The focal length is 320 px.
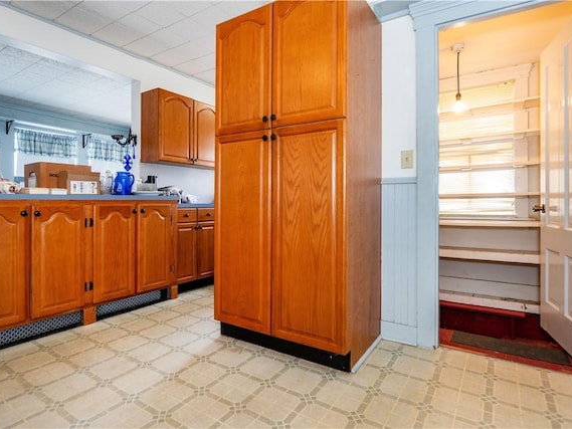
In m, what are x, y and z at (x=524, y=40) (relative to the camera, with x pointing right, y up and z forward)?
(1.93, 1.41, 2.57)

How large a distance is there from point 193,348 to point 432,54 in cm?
230

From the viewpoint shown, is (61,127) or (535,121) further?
(61,127)

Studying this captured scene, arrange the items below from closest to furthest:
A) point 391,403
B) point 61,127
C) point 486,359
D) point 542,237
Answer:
point 391,403 → point 486,359 → point 542,237 → point 61,127

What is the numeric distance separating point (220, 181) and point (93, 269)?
3.95 ft

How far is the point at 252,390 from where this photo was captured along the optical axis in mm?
1546

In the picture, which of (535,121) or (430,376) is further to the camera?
(535,121)

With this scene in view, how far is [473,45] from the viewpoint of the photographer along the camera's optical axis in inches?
106

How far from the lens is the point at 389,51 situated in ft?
6.91

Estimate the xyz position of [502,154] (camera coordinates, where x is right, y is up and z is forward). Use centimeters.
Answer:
(206, 57, 303)

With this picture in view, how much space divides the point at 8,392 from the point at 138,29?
2.78 m

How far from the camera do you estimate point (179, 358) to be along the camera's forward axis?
73.4 inches

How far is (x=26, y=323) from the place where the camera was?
207 centimetres

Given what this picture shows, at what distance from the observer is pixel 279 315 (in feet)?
6.06

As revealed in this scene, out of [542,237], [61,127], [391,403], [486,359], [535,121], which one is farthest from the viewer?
[61,127]

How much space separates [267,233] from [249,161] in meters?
0.45

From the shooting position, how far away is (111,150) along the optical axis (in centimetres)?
637

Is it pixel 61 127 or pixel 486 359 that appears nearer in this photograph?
pixel 486 359

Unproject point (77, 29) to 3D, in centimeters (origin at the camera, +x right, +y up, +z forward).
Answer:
(-180, 160, 285)

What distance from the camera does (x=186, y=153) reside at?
11.7 ft

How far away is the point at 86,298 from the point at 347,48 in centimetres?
237

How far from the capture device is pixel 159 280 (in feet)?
9.40

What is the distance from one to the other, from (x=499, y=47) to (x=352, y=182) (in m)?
2.15
